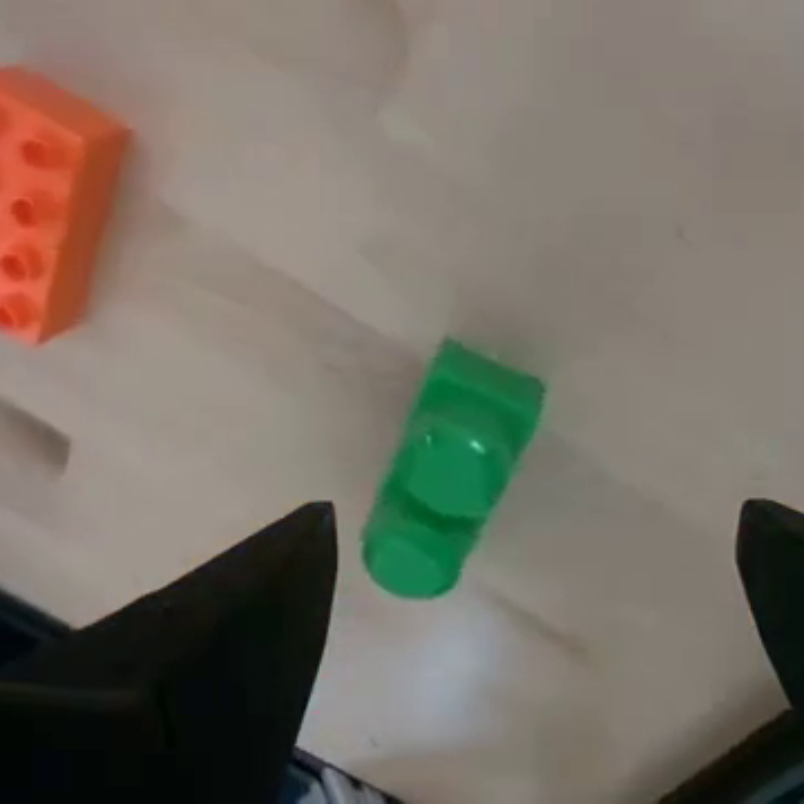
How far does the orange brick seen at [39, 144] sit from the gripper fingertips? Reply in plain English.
Straight-line range from the fingertips to the orange brick seen at [39, 144]: 15.2 cm.
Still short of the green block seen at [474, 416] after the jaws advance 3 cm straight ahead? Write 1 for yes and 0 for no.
1
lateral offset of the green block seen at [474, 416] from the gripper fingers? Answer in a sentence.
The TCP must translate sideways to align with the green block seen at [474, 416], by 0.8 cm to the left.
